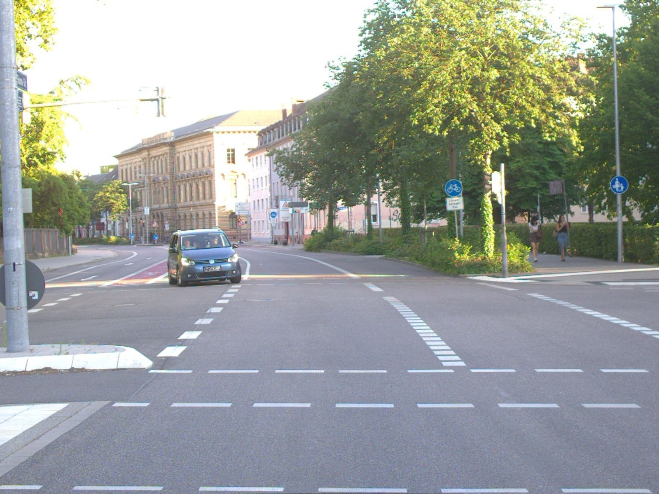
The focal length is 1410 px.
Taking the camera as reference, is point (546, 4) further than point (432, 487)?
Yes

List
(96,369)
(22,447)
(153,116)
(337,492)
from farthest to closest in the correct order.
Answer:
(153,116), (96,369), (22,447), (337,492)

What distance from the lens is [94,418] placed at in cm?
1156

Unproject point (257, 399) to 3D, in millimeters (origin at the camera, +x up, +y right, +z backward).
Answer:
(-1365, -647, -12755)

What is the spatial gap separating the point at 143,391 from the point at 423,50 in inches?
1247

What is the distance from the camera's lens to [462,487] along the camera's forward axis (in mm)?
8321

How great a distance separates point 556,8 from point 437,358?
90.4 feet

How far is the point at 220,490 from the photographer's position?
8.27 meters

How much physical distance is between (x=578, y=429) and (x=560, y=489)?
2.56 meters

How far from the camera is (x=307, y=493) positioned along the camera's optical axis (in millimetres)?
8175

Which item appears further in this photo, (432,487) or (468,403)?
(468,403)

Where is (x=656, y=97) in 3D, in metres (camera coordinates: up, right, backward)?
(4.86, 10.69, -46.08)

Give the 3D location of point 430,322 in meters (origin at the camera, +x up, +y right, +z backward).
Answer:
(-1.20, 1.60, -22.40)

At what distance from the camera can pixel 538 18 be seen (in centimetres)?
4372

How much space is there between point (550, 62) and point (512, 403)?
3025cm

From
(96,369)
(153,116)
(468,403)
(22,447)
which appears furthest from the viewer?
(153,116)

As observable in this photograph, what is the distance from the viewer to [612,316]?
77.5 feet

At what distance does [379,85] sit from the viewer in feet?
144

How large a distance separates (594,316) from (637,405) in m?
11.5

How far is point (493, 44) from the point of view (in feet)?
136

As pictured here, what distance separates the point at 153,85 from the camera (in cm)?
4163

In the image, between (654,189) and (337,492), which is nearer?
(337,492)

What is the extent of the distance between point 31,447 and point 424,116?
33.9 meters
